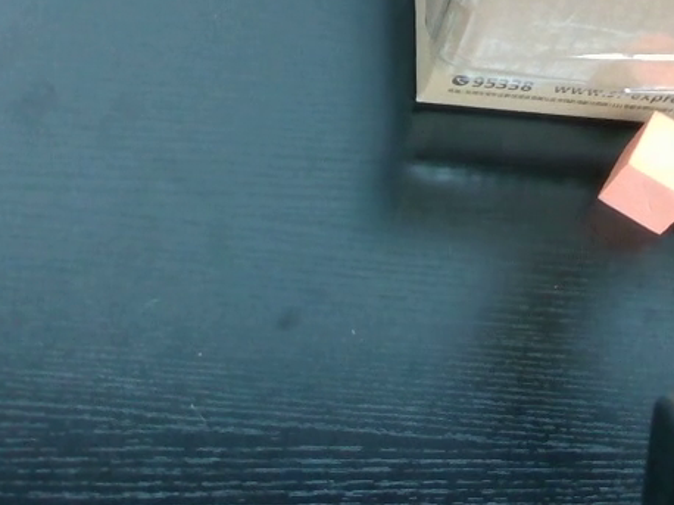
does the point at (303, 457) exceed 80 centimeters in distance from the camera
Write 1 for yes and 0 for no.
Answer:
0
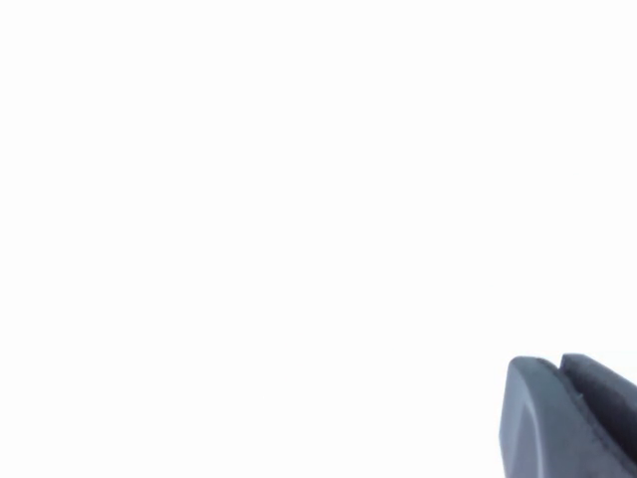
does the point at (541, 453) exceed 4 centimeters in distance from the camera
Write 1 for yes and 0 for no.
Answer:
1
